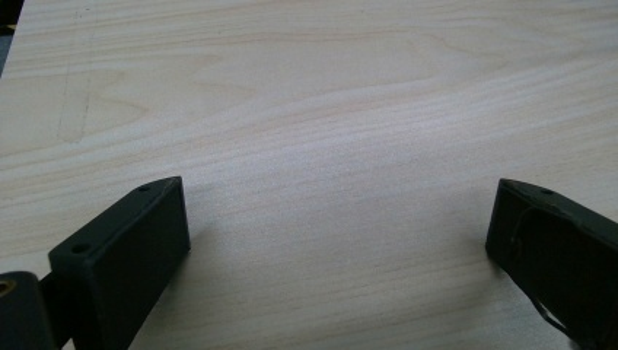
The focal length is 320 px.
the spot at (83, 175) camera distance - 11.4 centimeters
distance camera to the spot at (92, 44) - 14.2 centimeters
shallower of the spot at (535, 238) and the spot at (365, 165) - the spot at (535, 238)
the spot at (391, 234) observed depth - 10.4 centimeters
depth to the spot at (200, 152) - 11.8 centimeters
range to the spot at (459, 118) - 12.3 centimeters
